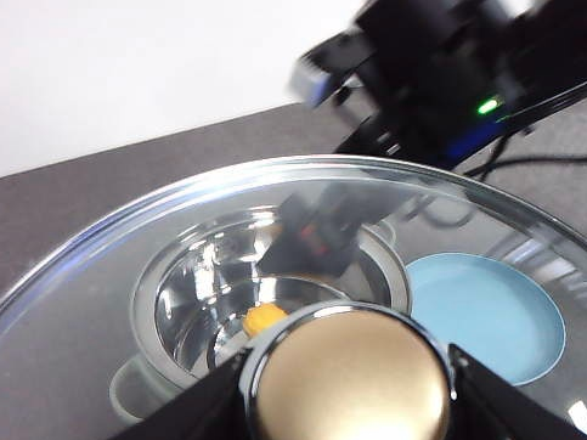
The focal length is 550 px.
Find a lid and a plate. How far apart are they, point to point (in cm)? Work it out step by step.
Lid: at (41, 384), depth: about 17.4 cm
Plate: at (474, 300), depth: about 65.3 cm
Gap in the image plane: about 24.5 cm
Depth gap = 65.3 - 17.4 = 47.9 cm
Distance = sqrt(gap in the image plane^2 + depth gap^2) = sqrt(24.5^2 + 47.9^2) = 53.8 cm
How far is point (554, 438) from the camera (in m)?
0.087
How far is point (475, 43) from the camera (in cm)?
30.4
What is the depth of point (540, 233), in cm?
20.3
